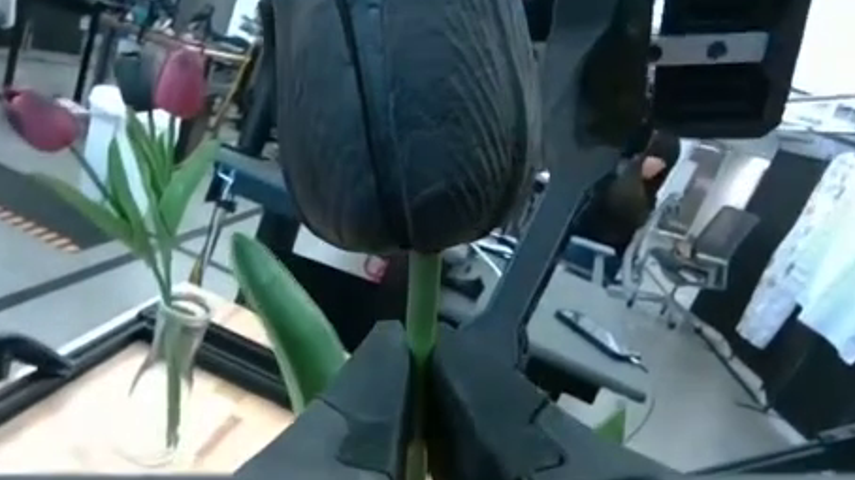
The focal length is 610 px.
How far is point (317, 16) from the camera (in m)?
0.083
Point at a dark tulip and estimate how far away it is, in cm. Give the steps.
Pixel: (400, 76)
Edge pixels: (278, 93), (534, 61)
Size in pixels = √((534 - 278)² + (93 - 61)²) = 258 px
Actual size ≈ 3.7 cm
Distance from the camera = focal length × actual size / size in pixels = 610 × 3.7 / 258 = 8.7 cm
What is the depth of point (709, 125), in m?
0.217
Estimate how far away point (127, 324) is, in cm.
67.4
